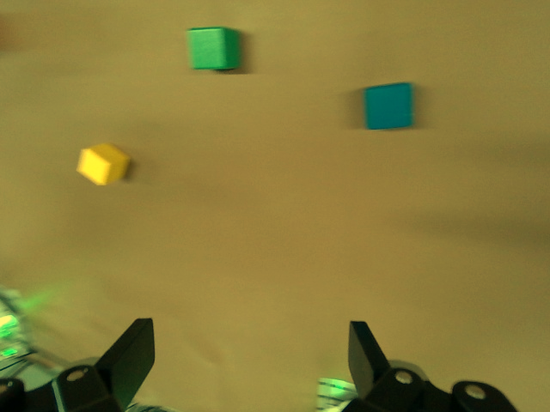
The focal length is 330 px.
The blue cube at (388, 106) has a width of two inches.
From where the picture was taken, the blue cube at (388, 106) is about fifteen inches away.
